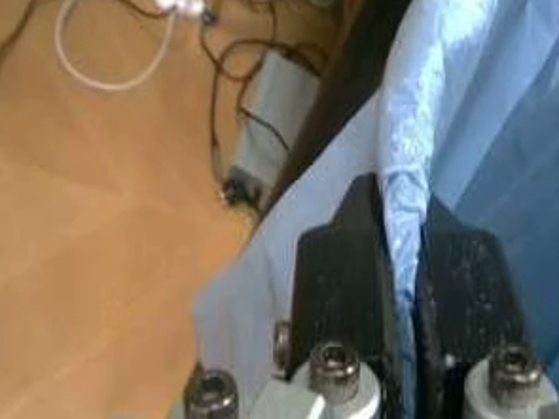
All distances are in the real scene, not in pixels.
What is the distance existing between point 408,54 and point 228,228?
0.99 metres

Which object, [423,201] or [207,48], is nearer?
[423,201]

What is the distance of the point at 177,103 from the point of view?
120.1 centimetres

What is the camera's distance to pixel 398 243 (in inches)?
4.29

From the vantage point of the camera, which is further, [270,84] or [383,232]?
[270,84]

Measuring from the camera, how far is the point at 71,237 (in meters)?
1.02

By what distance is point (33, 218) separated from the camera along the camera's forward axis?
1009 mm

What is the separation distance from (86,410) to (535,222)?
81.6cm

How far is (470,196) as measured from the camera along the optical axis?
7.55 inches

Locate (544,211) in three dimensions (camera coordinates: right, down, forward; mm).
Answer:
(92, 1, 202)

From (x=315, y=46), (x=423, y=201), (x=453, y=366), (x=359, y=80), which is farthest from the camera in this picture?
(x=315, y=46)

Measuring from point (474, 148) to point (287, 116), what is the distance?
3.427ft

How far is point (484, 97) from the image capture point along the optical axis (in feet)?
0.55

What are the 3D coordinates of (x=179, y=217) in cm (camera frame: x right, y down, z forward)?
(-17.0, 1.1, 109.2)

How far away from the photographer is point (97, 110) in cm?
113.5

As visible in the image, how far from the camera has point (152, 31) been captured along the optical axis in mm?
1261

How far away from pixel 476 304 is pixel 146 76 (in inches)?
45.69

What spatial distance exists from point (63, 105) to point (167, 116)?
181 millimetres

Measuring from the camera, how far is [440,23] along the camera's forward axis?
12.8cm

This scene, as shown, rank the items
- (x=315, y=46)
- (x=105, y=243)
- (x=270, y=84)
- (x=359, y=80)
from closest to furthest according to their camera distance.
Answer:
1. (x=359, y=80)
2. (x=105, y=243)
3. (x=270, y=84)
4. (x=315, y=46)

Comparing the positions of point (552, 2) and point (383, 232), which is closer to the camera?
point (383, 232)

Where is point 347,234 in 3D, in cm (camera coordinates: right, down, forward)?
(1.3, 0.3, 11.2)

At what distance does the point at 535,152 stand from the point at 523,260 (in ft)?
0.12
